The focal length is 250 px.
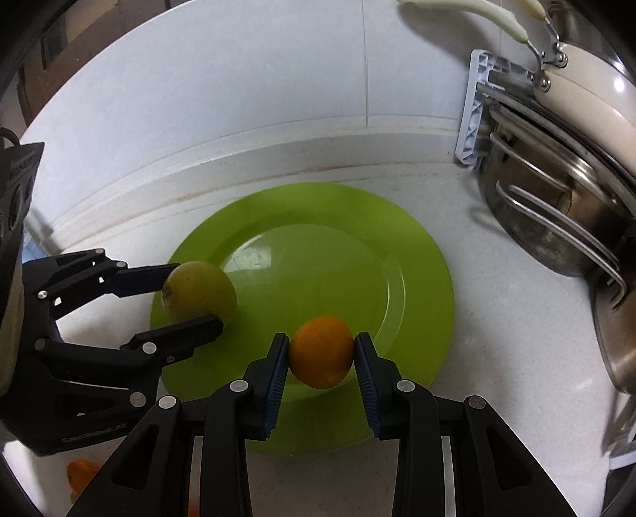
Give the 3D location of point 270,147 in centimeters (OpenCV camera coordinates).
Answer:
(-5.7, -13.9, 24.1)

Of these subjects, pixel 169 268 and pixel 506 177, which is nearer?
pixel 169 268

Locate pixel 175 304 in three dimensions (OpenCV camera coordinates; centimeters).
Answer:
(-8.2, 1.8, 11.9)

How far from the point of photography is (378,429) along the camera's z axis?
0.06 metres

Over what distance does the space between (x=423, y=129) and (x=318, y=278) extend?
0.755 ft

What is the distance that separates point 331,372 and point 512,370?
0.13 metres

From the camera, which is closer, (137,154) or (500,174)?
(500,174)

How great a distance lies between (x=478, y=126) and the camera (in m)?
0.20

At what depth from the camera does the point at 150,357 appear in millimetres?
81

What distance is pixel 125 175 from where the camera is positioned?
0.23m

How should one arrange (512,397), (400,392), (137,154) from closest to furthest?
(400,392), (512,397), (137,154)

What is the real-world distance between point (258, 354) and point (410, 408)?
0.346 feet

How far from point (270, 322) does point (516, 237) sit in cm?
23.9

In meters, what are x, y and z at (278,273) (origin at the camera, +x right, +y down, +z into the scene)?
(-0.033, 0.000, 0.182)

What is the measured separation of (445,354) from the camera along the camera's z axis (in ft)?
0.39

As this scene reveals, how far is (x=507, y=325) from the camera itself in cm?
14.2

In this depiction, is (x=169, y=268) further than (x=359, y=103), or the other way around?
(x=359, y=103)

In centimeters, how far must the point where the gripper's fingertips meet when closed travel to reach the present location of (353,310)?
3.8

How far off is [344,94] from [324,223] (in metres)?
0.15

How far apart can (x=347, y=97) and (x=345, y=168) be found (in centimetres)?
8.7

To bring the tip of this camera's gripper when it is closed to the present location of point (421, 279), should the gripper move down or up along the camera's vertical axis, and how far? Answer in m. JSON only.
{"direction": "up", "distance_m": 0.032}

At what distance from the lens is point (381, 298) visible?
16.2 centimetres

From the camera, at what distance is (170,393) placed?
4.55 inches

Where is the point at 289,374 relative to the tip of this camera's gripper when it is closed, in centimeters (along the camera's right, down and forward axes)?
(-2.0, 2.4, 0.8)

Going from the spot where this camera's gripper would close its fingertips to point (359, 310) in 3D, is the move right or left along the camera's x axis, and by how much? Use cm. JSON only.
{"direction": "right", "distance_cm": 2.3}

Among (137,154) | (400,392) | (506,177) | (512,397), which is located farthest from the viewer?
(137,154)

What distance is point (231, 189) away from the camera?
0.27 m
